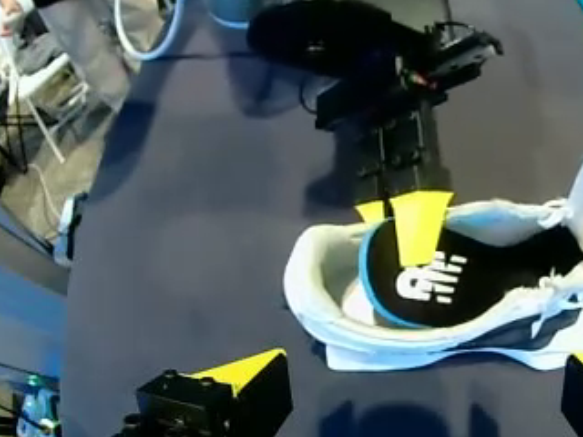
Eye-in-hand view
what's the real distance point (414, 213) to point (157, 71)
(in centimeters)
44.5 centimeters

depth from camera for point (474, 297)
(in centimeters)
18.3 centimeters

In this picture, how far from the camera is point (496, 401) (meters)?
0.222 meters

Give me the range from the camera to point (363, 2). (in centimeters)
15.3 centimeters

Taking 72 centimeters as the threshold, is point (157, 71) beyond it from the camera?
no

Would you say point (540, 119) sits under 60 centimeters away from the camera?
yes

